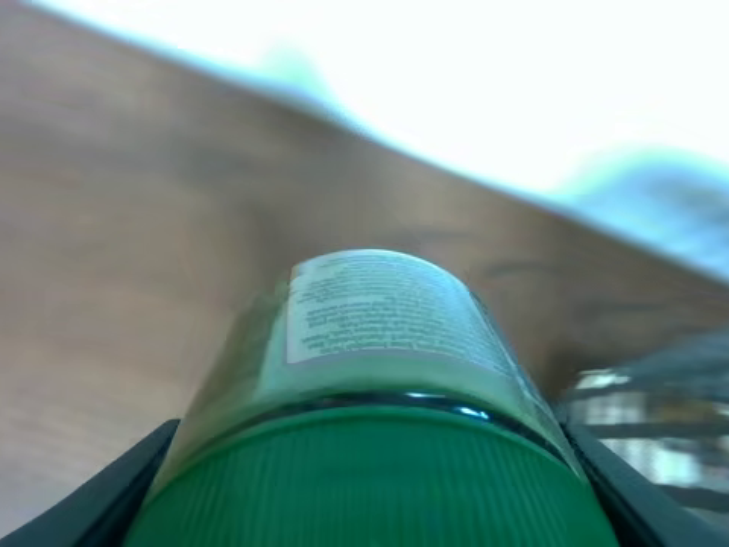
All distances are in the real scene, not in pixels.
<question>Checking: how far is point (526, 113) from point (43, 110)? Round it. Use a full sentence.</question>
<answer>A straight line from point (526, 113) to point (43, 110) would be 0.39 meters long.</answer>
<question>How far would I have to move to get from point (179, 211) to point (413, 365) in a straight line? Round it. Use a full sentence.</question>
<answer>The estimated distance from point (413, 365) to point (179, 211) is 0.37 meters.</answer>
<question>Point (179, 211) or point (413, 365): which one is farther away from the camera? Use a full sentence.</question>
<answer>Of point (179, 211) and point (413, 365), the more distant from the viewpoint is point (179, 211).</answer>
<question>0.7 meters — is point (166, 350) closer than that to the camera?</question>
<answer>Yes.</answer>
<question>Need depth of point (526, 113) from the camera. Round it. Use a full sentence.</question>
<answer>From the viewpoint of this photo, point (526, 113) is 0.41 meters away.</answer>
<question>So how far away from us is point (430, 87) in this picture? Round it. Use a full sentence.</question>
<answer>Point (430, 87) sits 0.41 meters from the camera.</answer>
